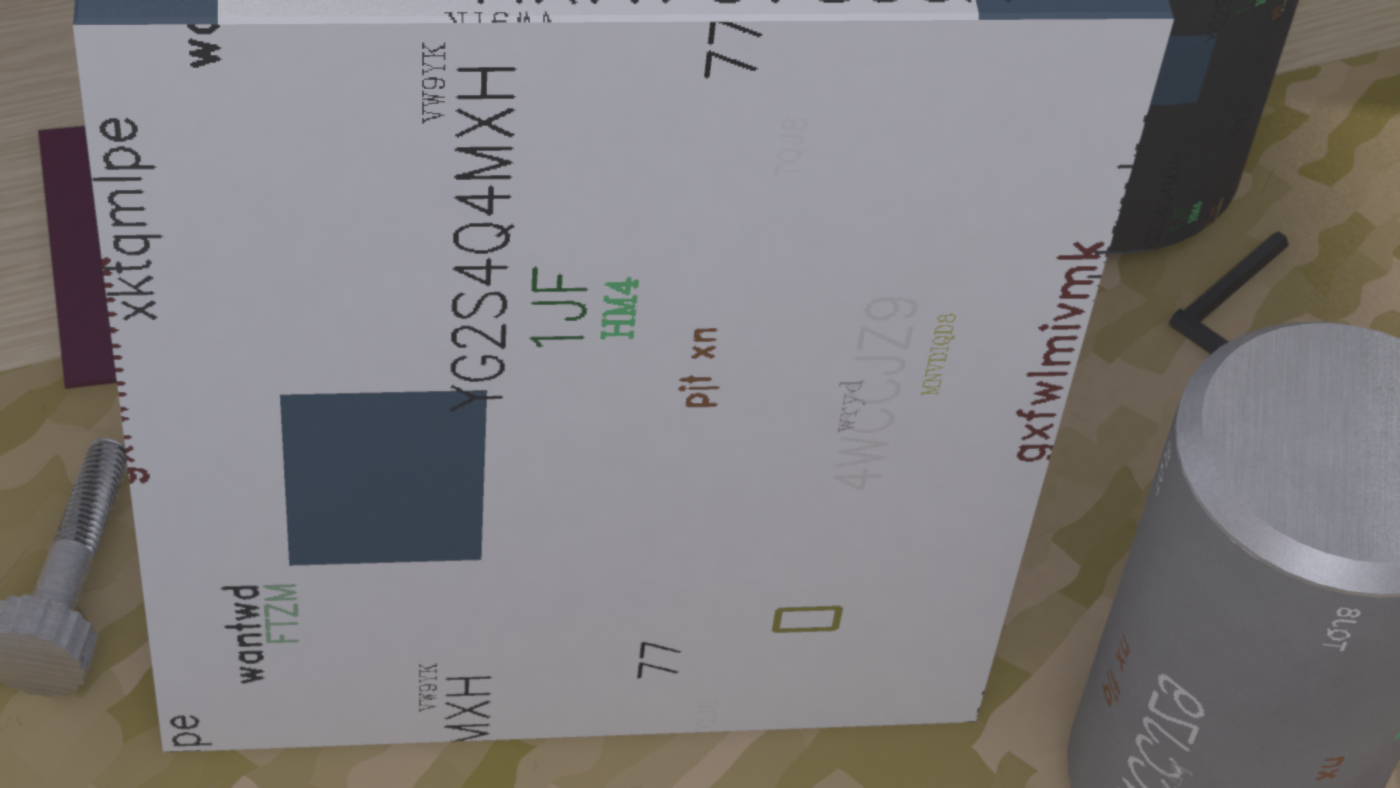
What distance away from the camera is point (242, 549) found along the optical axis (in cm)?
54.4

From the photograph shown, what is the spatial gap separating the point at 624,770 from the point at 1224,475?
0.160 m

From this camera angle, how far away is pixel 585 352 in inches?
20.01

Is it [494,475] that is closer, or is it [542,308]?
[542,308]

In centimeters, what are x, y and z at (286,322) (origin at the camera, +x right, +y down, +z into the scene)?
(-7.4, -1.3, 49.4)

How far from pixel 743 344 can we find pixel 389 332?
0.213 ft

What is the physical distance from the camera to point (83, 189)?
69.8cm

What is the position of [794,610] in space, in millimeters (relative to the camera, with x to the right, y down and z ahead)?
(20, 45, 578)

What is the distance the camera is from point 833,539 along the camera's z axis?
56.0cm

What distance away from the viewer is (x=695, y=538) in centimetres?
55.5

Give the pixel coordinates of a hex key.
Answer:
[1222, 292]

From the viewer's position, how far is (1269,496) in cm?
50.9

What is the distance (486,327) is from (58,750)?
163 mm

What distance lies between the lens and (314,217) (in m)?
0.474

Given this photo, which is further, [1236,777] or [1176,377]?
[1176,377]

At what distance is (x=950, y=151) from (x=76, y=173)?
302mm

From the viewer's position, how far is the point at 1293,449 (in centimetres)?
51.7

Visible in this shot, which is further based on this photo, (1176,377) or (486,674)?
(1176,377)

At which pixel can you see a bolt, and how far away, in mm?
[49,617], 590 mm
